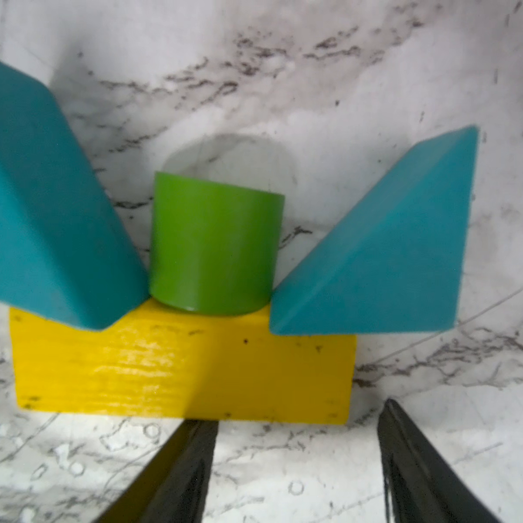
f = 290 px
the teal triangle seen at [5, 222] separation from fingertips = 8.9 cm.
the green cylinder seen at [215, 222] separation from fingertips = 6.6 cm.
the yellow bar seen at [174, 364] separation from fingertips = 4.5 cm.
